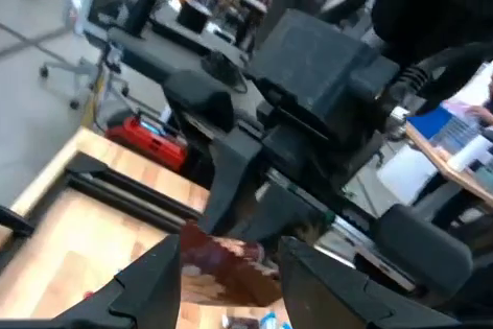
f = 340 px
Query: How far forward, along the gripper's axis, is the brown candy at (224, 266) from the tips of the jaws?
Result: 0.4 inches
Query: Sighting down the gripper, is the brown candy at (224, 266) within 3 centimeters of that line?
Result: yep
